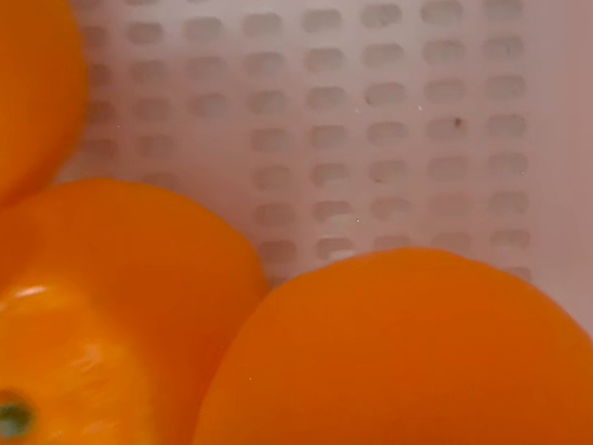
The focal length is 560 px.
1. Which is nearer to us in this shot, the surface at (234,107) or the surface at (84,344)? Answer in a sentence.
The nearer to the camera, of the surface at (234,107) and the surface at (84,344), is the surface at (84,344).
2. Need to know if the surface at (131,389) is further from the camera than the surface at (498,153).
No
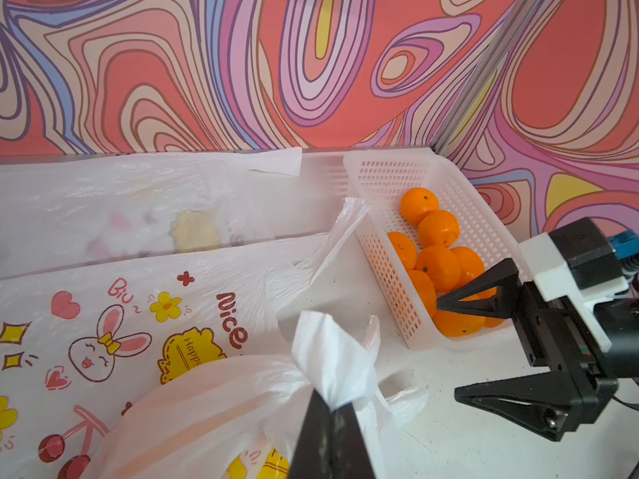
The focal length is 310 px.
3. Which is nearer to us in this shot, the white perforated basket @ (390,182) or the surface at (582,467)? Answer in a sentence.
The nearer to the camera, of the white perforated basket @ (390,182) and the surface at (582,467), is the surface at (582,467).
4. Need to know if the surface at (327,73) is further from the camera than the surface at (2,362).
Yes
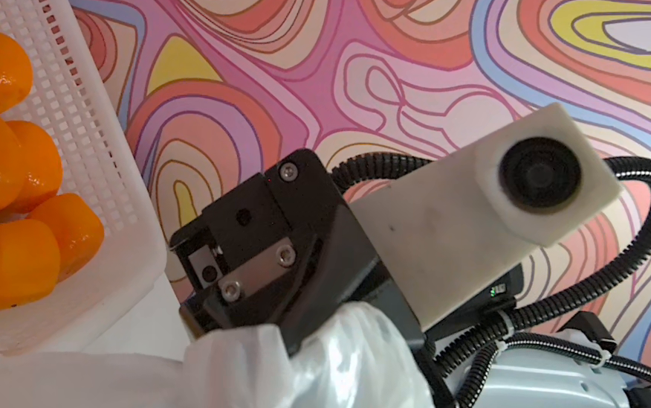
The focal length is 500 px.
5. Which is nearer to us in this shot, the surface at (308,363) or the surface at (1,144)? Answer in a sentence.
The nearer to the camera, of the surface at (308,363) and the surface at (1,144), is the surface at (308,363).
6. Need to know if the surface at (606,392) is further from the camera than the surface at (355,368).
Yes
